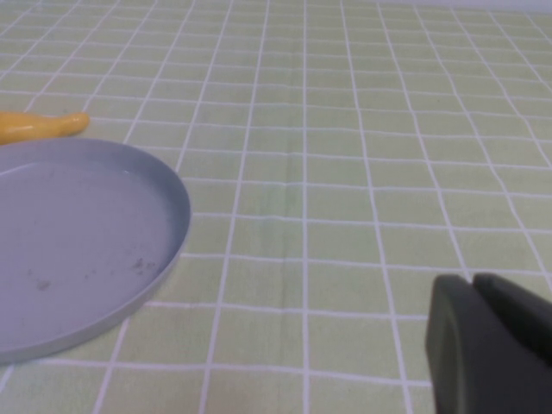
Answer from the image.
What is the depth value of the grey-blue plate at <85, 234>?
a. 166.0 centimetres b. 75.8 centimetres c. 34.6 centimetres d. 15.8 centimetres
c. 34.6 centimetres
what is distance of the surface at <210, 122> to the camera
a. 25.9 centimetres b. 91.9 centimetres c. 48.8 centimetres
c. 48.8 centimetres
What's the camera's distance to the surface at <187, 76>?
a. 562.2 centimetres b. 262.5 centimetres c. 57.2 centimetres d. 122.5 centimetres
c. 57.2 centimetres
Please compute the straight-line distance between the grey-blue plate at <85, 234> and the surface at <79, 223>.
1.2 centimetres
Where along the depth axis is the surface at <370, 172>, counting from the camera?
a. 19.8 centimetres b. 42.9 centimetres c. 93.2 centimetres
b. 42.9 centimetres
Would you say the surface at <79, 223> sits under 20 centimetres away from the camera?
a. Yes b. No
b. No
